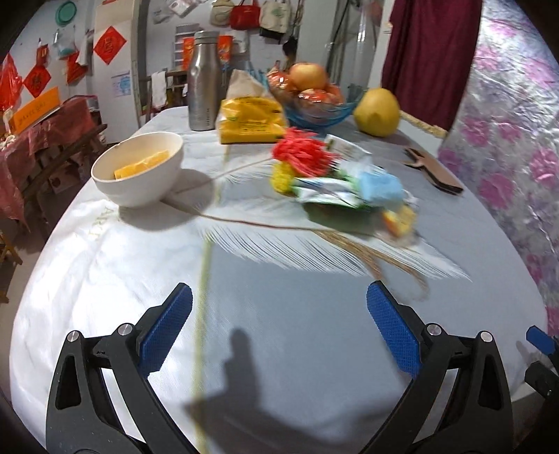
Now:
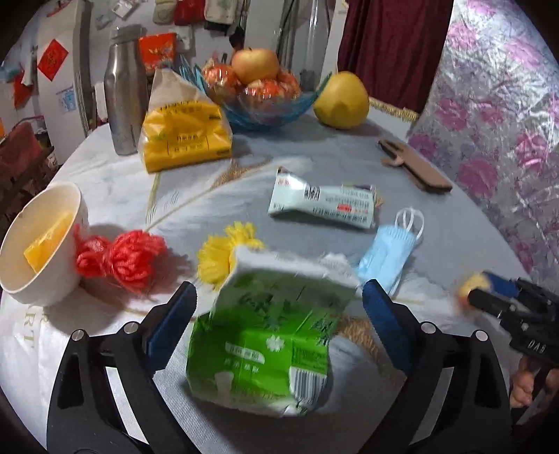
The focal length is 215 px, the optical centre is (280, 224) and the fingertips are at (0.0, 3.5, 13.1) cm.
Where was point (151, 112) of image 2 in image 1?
[228, 100]
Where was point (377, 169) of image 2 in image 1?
[399, 167]
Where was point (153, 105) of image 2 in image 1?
[231, 95]
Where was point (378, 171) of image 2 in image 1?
[400, 168]
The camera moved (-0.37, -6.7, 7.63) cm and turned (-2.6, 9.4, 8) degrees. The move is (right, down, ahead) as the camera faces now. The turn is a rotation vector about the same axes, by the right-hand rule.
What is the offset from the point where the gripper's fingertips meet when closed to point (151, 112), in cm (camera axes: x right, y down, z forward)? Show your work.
Same point in image 1: (228, 100)
Lens distortion: too large to triangulate
Depth by eye ≈ 21.2 cm
Right of the camera ≈ -16.5 cm
Down from the camera ≈ -14.3 cm
Offset = (right, down, depth) − fingertips = (-16.5, -14.3, 21.2) − (0.0, 3.5, 13.1) = (-16.5, -17.8, 8.1) cm
Is that point where the fingertips would close? no
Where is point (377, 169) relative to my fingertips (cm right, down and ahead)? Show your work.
Same point in image 1: (399, 167)
Lens distortion: too large to triangulate
Depth by eye ≈ 31.0 cm
Right of the camera ≈ 15.4 cm
Down from the camera ≈ -8.8 cm
Offset = (right, down, depth) − fingertips = (15.4, -8.8, 31.0) − (0.0, 3.5, 13.1) = (15.4, -12.3, 17.9) cm
Is that point where the fingertips would close? no
